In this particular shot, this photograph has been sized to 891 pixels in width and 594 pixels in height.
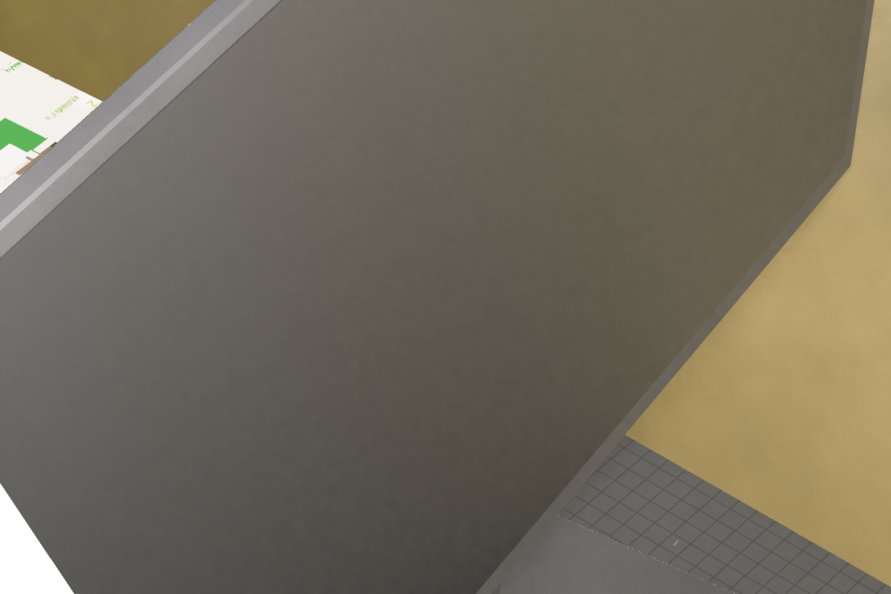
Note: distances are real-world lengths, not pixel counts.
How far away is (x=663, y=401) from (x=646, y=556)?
0.249m

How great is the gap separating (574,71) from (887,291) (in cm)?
37.4

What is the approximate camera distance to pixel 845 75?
4.677ft

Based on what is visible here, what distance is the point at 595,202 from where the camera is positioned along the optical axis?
4.059ft

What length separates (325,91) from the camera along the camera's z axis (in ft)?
3.346

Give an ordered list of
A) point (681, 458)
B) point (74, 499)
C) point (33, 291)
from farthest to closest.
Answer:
1. point (681, 458)
2. point (74, 499)
3. point (33, 291)

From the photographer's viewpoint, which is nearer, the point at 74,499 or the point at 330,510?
the point at 74,499

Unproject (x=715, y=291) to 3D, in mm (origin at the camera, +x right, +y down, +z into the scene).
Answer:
(99, -2, 1383)

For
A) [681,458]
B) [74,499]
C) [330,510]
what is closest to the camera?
[74,499]

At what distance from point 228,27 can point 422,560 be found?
12.14 inches

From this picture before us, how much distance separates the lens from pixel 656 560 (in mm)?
1399

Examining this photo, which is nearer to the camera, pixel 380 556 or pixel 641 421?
pixel 380 556

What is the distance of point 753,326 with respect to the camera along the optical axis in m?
1.580

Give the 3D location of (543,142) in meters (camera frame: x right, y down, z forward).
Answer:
(0.030, -0.048, 1.176)

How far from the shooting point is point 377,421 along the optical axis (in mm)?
1141

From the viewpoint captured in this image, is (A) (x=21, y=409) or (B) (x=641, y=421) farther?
(B) (x=641, y=421)

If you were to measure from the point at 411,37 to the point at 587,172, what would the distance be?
175 mm

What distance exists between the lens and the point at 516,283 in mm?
1201

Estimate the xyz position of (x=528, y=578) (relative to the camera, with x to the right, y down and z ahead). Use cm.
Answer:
(3.0, 10.3, 138.9)

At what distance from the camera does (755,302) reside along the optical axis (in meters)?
1.572

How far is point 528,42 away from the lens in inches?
44.67

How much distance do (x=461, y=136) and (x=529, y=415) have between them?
16.7 cm

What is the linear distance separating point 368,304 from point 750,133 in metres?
0.288
